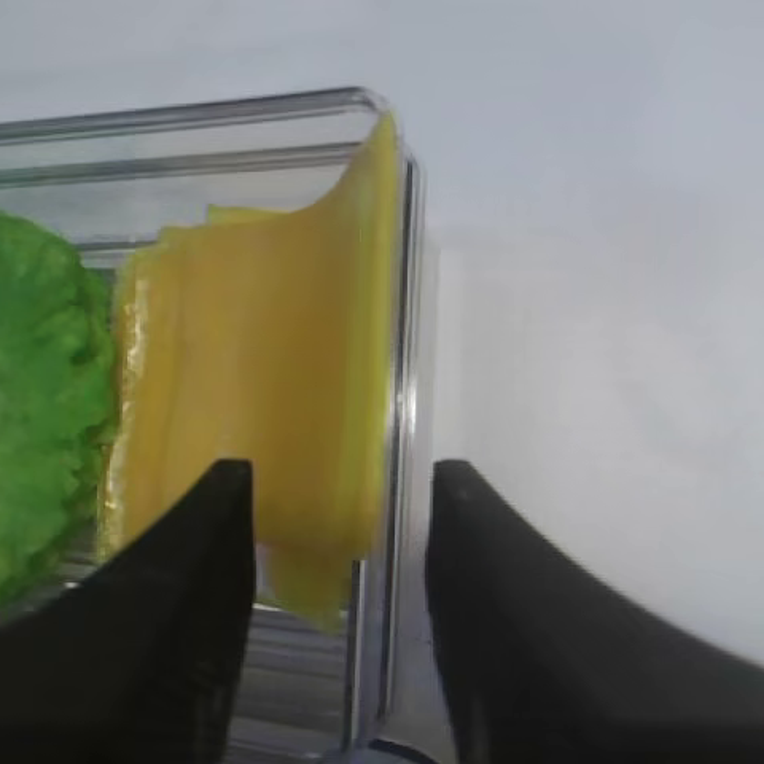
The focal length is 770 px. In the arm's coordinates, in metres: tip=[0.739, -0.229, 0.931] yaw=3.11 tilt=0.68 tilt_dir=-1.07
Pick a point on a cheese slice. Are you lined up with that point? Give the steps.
Cheese slice: at (266, 373)
Spot straight below the gripper: (366, 516)
Gap right in the picture ≈ -0.038 m
Gap up in the picture ≈ 0.033 m
Picture right, in the arm's axes = (cos(yaw), sin(yaw)) = (cos(3.11), sin(3.11)) = (-1.000, 0.032)
Picture up, in the arm's axes = (-sin(yaw), cos(yaw)) = (-0.032, -1.000)
Move = gap right * picture right + gap up * picture up = -0.038 * (-1.000, 0.032) + 0.033 * (-0.032, -1.000) = (0.037, -0.034) m
Goal = tip + move = (0.739, -0.229) + (0.037, -0.034) = (0.776, -0.263) m
Distance to move = sqrt(0.037^2 + (-0.034)^2) = 0.050 m
Lined up (within 0.02 m)? 0.050 >= 0.02, so no
